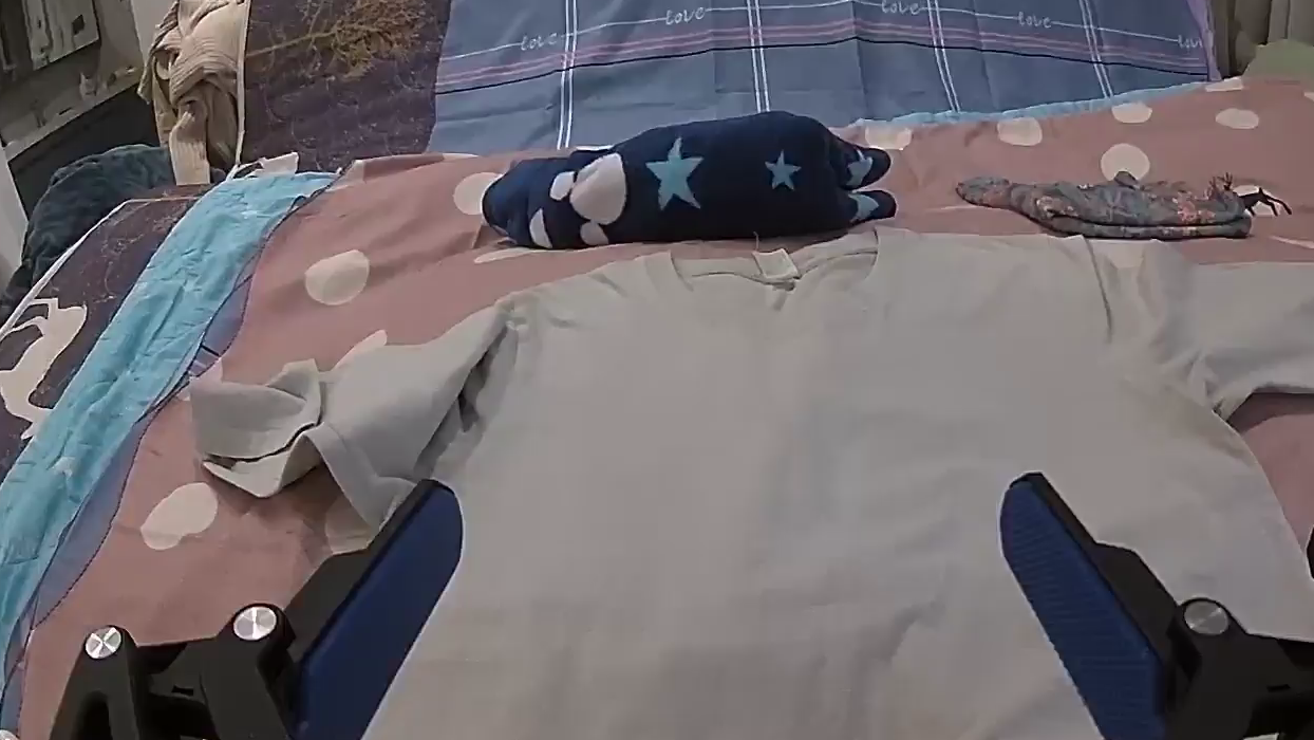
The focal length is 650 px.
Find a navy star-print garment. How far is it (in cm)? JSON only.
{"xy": [763, 174], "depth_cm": 47.0}
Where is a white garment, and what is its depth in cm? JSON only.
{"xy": [733, 671], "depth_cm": 21.2}
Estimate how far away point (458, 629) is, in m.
0.23
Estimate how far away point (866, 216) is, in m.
0.54
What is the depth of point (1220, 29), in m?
1.02
